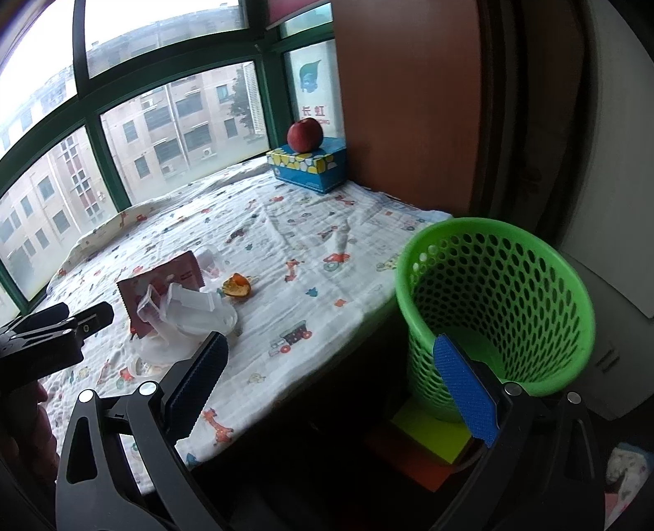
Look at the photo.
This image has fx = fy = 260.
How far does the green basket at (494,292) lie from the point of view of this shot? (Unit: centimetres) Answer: Approx. 36.8 cm
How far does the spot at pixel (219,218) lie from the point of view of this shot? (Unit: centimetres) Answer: Approx. 56.7 cm
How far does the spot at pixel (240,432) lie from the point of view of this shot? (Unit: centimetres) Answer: Approx. 20.2 cm
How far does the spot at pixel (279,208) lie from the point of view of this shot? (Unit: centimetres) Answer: Approx. 54.8 cm
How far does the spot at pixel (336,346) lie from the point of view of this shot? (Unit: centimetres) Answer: Approx. 27.2 cm
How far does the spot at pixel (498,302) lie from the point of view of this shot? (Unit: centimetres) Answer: Approx. 36.9 cm
